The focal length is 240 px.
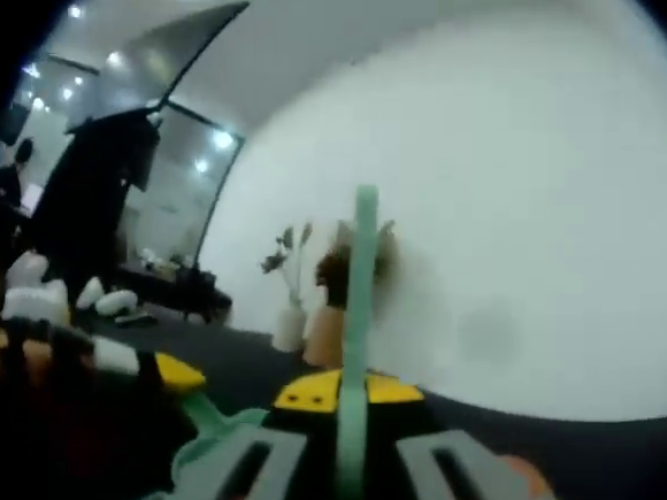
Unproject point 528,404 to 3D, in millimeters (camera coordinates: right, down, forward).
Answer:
(357, 289, 268)

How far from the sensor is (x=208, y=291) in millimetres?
1157

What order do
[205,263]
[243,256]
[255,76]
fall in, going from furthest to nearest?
[205,263]
[255,76]
[243,256]

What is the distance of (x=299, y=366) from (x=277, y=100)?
2.197 meters

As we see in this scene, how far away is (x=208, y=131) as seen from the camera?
2.157 m

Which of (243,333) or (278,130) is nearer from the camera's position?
(243,333)

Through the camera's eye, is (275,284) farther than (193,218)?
No

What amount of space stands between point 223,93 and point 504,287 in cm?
252.0

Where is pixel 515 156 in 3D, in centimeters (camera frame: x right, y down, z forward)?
(42.4, -22.8, 42.0)

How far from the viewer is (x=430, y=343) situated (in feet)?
1.533

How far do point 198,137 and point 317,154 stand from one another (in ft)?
6.210

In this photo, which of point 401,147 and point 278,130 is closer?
point 401,147

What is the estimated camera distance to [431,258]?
20.75 inches

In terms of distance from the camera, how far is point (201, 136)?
2.117m

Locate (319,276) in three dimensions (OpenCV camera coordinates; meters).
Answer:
(-0.032, 0.059, 0.538)

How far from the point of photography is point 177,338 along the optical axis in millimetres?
382

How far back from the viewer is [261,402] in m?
0.263

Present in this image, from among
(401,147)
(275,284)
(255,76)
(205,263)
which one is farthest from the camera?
(205,263)

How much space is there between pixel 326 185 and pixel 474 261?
0.645 metres

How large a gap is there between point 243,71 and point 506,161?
2.063 m

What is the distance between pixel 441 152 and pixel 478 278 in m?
0.368

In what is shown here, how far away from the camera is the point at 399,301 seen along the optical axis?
55.6 centimetres

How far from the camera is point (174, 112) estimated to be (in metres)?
1.861
